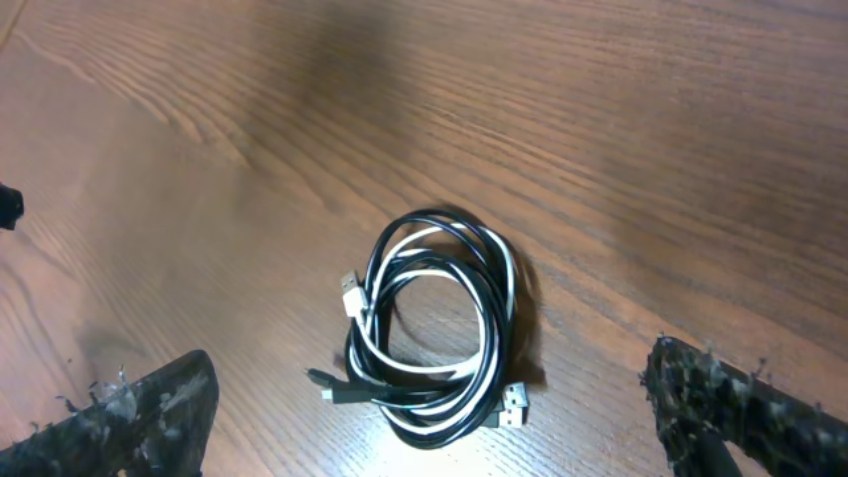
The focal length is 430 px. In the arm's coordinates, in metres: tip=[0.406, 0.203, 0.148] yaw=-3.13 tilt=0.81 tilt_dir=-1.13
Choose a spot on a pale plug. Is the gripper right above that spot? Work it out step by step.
Pale plug: at (514, 404)
Going straight down, the gripper lands at: (536, 378)
Error right in the image ≈ -0.009 m
Error up in the image ≈ -0.013 m
Image right, in the arm's axes = (cos(yaw), sin(yaw)) = (cos(-3.13), sin(-3.13)) = (-1.000, -0.012)
Image up, in the arm's axes = (-sin(yaw), cos(yaw)) = (0.012, -1.000)
Move = error right × image right + error up × image up = -0.009 × (-1.000, -0.012) + (-0.013) × (0.012, -1.000) = (0.009, 0.013) m
New position = tip + move = (0.406, 0.203) + (0.009, 0.013) = (0.415, 0.216) m
Length of the move = √(0.009² + 0.013²) = 0.016 m
Lined up (within 0.02 m)? 0.016 < 0.02, so yes
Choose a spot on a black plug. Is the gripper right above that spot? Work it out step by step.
Black plug: at (325, 382)
Going straight down, the gripper lands at: (536, 378)
Error right in the image ≈ -0.117 m
Error up in the image ≈ -0.004 m
Image right, in the arm's axes = (cos(yaw), sin(yaw)) = (cos(-3.13), sin(-3.13)) = (-1.000, -0.012)
Image up, in the arm's axes = (-sin(yaw), cos(yaw)) = (0.012, -1.000)
Move = error right × image right + error up × image up = -0.117 × (-1.000, -0.012) + (-0.004) × (0.012, -1.000) = (0.117, 0.005) m
New position = tip + move = (0.406, 0.203) + (0.117, 0.005) = (0.523, 0.208) m
Length of the move = √(0.117² + 0.005²) = 0.117 m
Lined up (within 0.02 m)? 0.117 ≥ 0.02, so no
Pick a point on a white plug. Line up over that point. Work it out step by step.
White plug: at (351, 292)
Going straight down, the gripper lands at: (536, 378)
Error right in the image ≈ -0.102 m
Error up in the image ≈ 0.048 m
Image right, in the arm's axes = (cos(yaw), sin(yaw)) = (cos(-3.13), sin(-3.13)) = (-1.000, -0.012)
Image up, in the arm's axes = (-sin(yaw), cos(yaw)) = (0.012, -1.000)
Move = error right × image right + error up × image up = -0.102 × (-1.000, -0.012) + 0.048 × (0.012, -1.000) = (0.103, -0.047) m
New position = tip + move = (0.406, 0.203) + (0.103, -0.047) = (0.509, 0.156) m
Length of the move = √(0.103² + (-0.047)²) = 0.113 m
Lined up before moving (within 0.02 m)? 0.113 ≥ 0.02, so no
